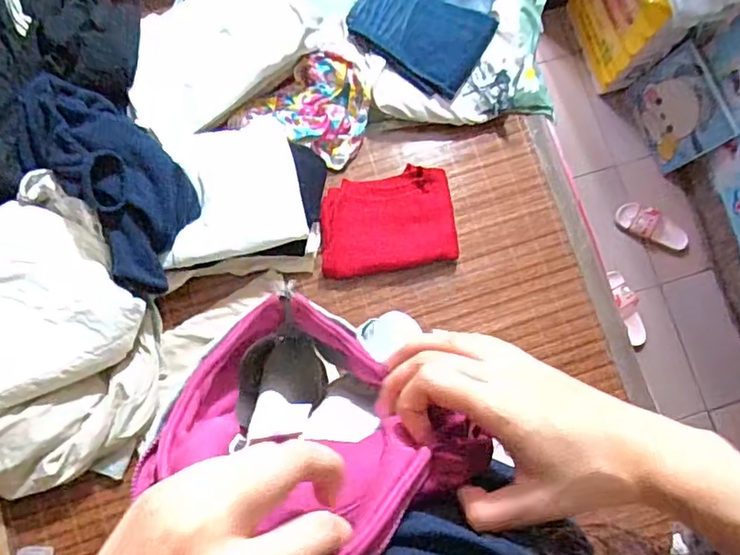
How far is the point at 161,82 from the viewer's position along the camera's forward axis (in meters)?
1.204

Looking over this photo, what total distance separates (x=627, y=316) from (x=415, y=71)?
968mm

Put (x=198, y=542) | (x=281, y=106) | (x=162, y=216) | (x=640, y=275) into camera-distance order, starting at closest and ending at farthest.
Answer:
(x=198, y=542), (x=162, y=216), (x=281, y=106), (x=640, y=275)

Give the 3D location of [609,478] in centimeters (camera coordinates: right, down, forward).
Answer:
(12.4, 10.4, 30.3)

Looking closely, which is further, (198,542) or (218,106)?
(218,106)

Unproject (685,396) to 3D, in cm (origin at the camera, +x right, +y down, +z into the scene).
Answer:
(93.9, 35.3, 174.6)

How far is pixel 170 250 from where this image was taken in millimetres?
1172

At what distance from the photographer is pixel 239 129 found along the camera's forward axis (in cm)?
126.4

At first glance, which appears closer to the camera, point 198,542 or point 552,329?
point 198,542

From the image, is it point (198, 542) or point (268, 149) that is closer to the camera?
point (198, 542)

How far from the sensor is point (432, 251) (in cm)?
131.8

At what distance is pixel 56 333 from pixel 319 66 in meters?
0.770

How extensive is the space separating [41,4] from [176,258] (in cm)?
60.3

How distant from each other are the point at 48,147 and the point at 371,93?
671 millimetres

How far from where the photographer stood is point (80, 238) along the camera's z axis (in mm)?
1160

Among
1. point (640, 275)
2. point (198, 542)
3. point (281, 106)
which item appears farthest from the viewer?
point (640, 275)

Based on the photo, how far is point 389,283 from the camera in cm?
132.2

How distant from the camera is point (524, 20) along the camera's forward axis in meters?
1.329

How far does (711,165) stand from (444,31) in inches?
37.56

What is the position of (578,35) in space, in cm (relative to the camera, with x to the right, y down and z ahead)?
(65.5, -76.0, 183.3)

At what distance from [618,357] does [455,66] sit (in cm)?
75.6

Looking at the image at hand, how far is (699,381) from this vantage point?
5.643 ft

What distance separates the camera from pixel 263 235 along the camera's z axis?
4.025ft
